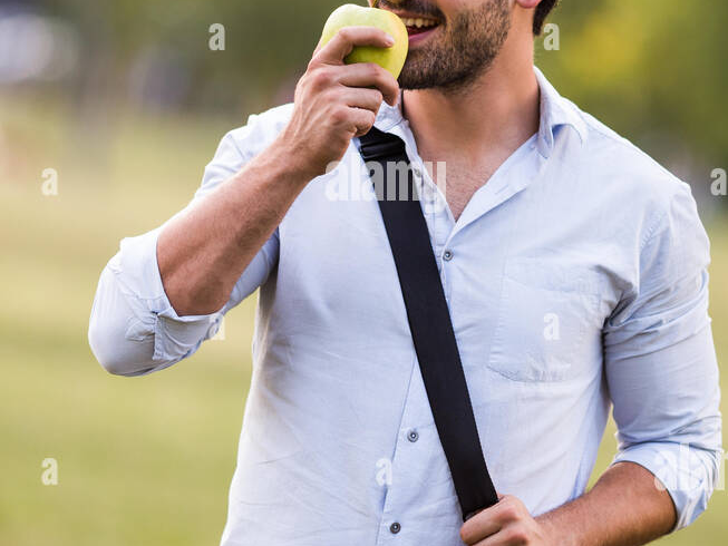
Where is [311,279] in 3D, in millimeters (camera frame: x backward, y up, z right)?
(-3333, -12, -104)

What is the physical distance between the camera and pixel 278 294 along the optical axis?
3.36 m

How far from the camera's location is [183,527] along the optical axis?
11772mm

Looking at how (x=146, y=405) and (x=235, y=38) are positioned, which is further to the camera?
(x=235, y=38)

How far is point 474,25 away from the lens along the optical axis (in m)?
3.44

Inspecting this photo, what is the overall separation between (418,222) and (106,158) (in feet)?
154

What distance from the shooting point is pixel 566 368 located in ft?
11.2

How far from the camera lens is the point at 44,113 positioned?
2556 inches

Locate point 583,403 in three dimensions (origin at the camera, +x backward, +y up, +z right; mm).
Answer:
(-3492, -274, 459)

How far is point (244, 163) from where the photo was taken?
3318 millimetres

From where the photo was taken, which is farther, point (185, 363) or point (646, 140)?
point (646, 140)

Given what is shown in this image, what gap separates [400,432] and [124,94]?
247 ft

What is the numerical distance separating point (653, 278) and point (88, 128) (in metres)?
48.3

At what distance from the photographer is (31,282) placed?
22538mm

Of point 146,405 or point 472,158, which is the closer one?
point 472,158

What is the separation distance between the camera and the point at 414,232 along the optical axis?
3344 mm

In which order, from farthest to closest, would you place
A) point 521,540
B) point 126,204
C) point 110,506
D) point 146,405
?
point 126,204 → point 146,405 → point 110,506 → point 521,540

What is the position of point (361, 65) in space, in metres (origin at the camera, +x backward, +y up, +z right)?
(-3.18, 0.40, 0.00)

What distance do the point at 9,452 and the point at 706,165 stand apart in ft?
146

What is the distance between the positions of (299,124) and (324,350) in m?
0.49

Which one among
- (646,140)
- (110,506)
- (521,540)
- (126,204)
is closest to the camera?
(521,540)

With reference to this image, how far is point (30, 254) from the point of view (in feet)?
84.4

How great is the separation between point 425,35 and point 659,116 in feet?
162
